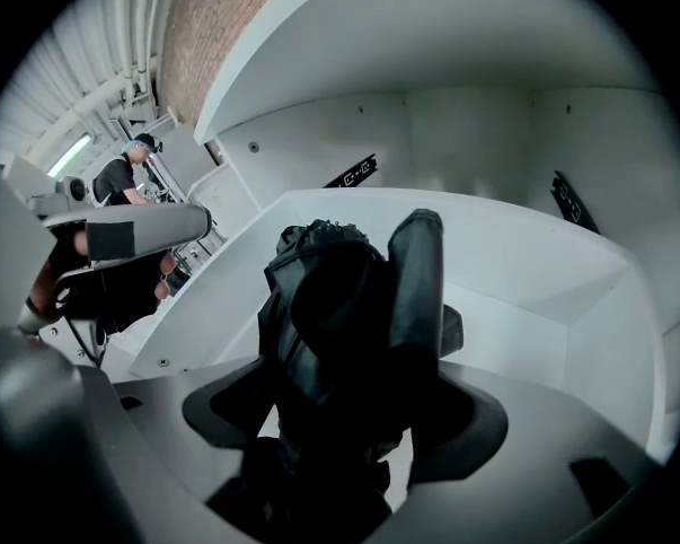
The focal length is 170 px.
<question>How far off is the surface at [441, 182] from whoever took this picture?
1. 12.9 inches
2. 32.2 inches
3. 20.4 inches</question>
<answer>3</answer>
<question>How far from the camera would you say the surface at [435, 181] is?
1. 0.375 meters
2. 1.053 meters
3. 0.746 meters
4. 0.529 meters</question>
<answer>4</answer>
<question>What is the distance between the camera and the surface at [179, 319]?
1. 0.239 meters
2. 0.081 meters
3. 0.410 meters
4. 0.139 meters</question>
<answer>4</answer>
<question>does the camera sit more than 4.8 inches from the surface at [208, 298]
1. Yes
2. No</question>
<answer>1</answer>
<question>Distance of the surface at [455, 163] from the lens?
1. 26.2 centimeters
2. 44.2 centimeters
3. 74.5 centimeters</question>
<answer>2</answer>
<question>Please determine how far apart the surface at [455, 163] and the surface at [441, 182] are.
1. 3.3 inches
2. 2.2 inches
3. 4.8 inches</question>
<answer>1</answer>
